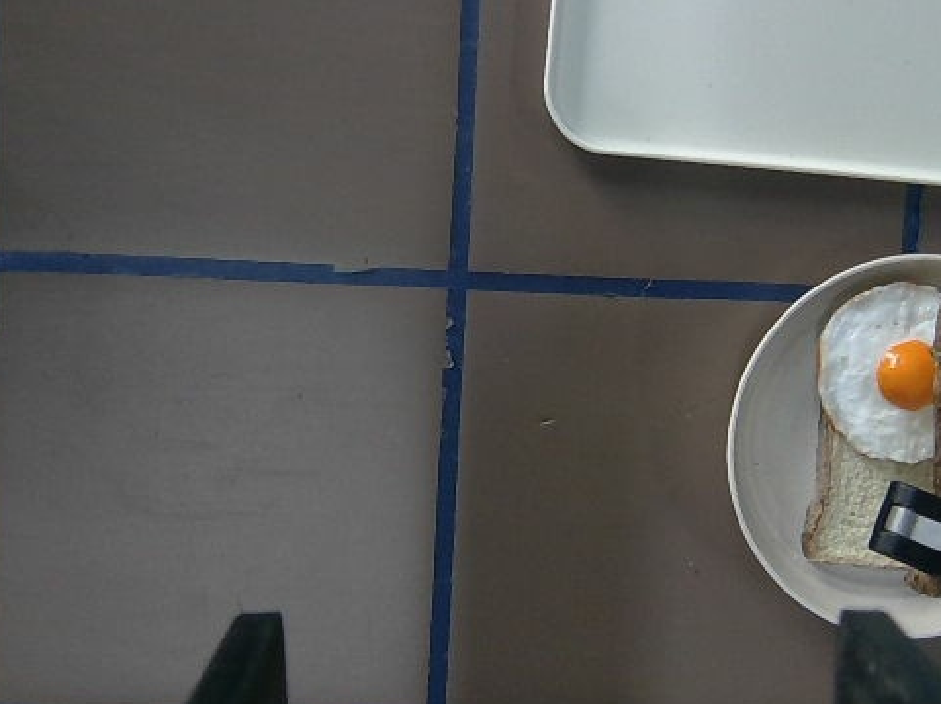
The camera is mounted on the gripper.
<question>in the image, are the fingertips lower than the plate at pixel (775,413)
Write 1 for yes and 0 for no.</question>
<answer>1.</answer>
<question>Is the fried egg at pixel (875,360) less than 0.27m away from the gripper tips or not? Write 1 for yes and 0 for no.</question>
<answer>0</answer>
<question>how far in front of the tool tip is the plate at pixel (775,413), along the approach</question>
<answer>Roughly 319mm.</answer>
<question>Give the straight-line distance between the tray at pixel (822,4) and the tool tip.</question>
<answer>Roughly 413mm.</answer>
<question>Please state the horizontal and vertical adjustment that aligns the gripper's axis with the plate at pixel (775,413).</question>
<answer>140mm to the right / 33mm down.</answer>
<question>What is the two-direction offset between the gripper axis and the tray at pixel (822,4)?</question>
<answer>161mm to the right / 180mm up.</answer>
